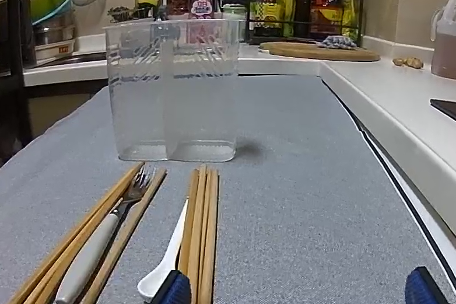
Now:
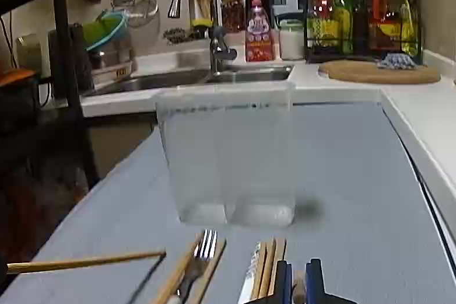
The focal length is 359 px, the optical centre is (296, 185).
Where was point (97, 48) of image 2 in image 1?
[42, 23]
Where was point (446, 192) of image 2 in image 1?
[391, 128]
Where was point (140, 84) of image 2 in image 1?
[82, 60]
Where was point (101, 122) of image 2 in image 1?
[42, 92]
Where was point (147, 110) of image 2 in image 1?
[90, 78]
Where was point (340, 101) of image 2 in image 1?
[280, 73]
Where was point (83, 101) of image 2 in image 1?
[26, 71]
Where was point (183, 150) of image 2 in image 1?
[128, 81]
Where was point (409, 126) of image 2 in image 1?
[350, 85]
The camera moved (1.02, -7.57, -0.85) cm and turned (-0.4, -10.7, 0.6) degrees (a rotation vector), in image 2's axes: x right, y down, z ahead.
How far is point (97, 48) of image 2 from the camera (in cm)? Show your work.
Same point in image 1: (42, 23)
Lens distortion: too large to triangulate
Estimated depth ~ 112.3 cm
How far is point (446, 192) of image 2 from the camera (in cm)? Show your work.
Same point in image 1: (391, 128)
Lens distortion: too large to triangulate
Estimated depth ~ 36.7 cm
